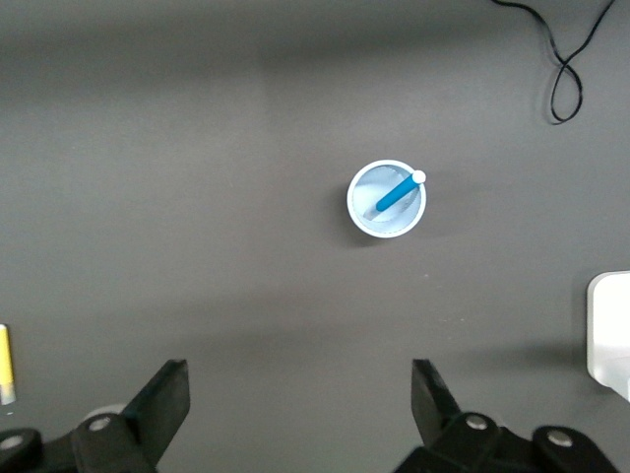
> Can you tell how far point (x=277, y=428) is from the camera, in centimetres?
Its depth is about 60.5 cm.
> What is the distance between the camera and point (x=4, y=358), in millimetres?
Looks like 607 mm.
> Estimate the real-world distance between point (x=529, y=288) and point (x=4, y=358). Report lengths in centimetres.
They're about 82.0 cm apart.
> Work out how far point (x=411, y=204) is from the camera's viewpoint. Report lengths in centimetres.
It's roughly 47.8 cm from the lens.
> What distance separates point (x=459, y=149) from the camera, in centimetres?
I'd estimate 52.5 cm.
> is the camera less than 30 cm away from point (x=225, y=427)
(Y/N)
N
